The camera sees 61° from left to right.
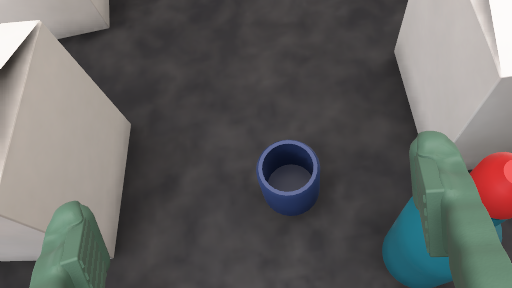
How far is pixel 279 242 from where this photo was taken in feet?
1.61

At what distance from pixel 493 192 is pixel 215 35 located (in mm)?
464

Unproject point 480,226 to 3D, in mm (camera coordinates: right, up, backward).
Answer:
(59, -22, -113)

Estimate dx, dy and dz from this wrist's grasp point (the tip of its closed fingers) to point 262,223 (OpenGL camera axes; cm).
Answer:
(0.9, -6.9, -32.8)

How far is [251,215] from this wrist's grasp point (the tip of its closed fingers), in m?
0.34

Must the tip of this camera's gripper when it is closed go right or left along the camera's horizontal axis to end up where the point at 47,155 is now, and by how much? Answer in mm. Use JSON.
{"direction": "left", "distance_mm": 186}

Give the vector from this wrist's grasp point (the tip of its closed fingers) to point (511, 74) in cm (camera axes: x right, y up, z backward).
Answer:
(18.4, 7.3, -13.4)

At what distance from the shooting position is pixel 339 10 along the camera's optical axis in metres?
0.61

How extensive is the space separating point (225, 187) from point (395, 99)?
24.1cm

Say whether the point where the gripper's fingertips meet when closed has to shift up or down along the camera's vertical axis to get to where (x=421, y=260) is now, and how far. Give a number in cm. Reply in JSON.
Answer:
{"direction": "down", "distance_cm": 7.0}

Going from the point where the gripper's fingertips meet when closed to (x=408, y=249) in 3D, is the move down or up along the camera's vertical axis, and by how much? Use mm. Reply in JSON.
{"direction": "down", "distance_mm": 64}

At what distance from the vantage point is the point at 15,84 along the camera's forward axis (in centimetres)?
35.9

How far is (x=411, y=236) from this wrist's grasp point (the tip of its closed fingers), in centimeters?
21.9

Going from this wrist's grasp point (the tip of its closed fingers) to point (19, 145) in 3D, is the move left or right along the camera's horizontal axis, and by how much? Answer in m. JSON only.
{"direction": "left", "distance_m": 0.192}

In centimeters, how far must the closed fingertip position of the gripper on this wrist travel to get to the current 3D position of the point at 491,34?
25.4

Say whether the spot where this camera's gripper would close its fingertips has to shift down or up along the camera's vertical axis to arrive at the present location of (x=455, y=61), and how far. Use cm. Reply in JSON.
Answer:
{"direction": "up", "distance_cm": 9.7}

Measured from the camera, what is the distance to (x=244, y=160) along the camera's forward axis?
0.54m

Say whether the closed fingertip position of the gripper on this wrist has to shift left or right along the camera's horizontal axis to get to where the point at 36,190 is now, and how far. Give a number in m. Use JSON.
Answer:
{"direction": "left", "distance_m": 0.187}

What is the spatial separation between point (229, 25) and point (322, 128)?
0.698 feet

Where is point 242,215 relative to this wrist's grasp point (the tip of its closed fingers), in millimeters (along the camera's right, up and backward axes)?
(-15, -61, -335)
